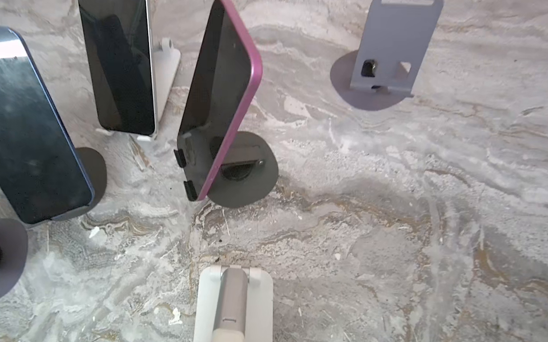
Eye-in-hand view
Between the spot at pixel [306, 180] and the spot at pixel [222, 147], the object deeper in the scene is the spot at pixel [306, 180].
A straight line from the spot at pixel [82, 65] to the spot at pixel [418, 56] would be thirty-nine centimetres long.
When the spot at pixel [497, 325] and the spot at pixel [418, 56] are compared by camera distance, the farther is the spot at pixel [418, 56].
